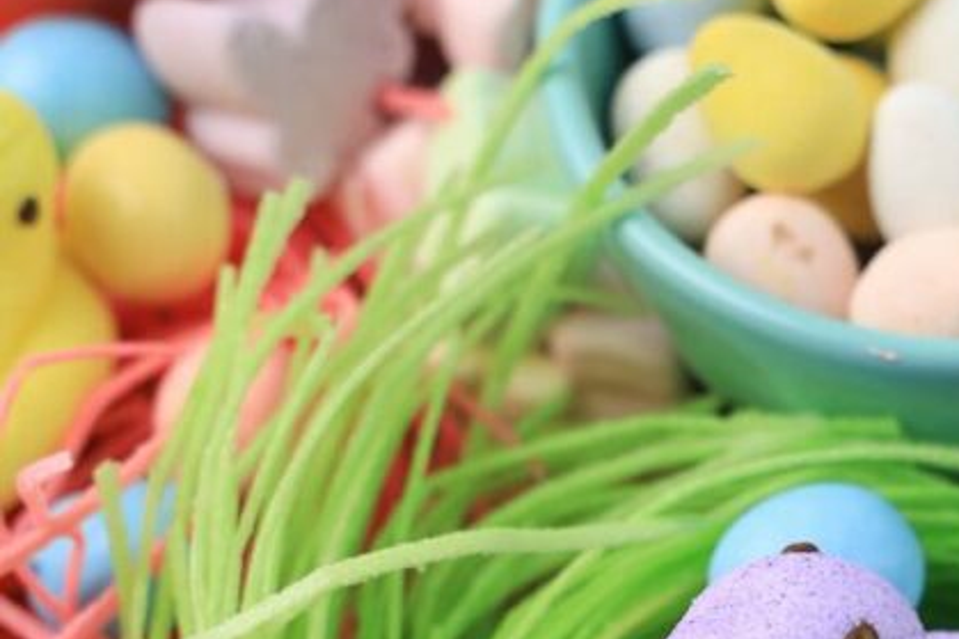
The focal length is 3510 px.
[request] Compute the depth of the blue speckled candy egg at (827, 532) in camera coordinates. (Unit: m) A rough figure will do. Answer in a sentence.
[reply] I'd estimate 0.33 meters.
